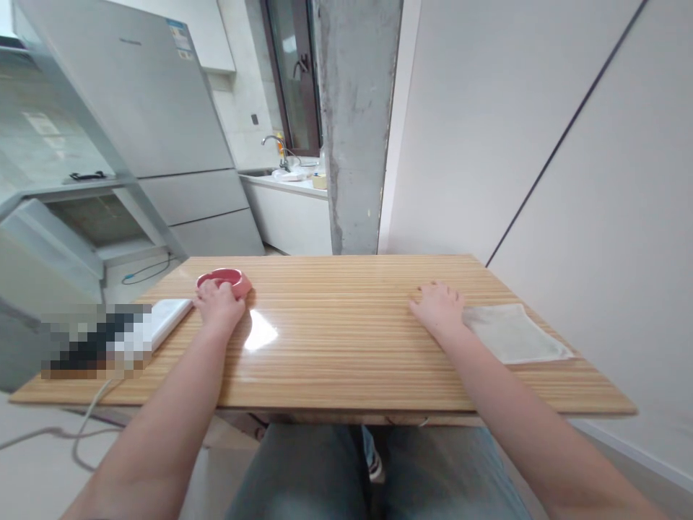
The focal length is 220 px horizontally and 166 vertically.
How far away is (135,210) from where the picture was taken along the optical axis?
1.600 m

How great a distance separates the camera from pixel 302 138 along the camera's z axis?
183.8 cm

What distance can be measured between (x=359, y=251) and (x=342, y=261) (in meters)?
0.346

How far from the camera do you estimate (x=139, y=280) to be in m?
1.819

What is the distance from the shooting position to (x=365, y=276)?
0.569 m

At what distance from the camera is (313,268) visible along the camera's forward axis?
1.975 ft

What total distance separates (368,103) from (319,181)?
0.521 meters

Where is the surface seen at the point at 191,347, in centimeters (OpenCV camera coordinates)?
(-24.1, 18.0, 34.0)

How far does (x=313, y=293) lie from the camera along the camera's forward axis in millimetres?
524

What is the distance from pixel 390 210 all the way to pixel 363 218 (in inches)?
4.05

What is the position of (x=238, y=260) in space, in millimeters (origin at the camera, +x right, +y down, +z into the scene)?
(-335, 0, 676)

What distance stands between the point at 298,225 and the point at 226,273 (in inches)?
49.94

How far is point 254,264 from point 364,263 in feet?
1.024

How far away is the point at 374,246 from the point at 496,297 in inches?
18.74

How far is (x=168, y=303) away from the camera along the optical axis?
470 mm

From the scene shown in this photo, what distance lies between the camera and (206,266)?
636 mm

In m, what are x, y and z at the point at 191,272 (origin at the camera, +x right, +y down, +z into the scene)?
(-0.430, 0.044, 0.601)

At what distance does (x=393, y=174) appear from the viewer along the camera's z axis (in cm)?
71.0
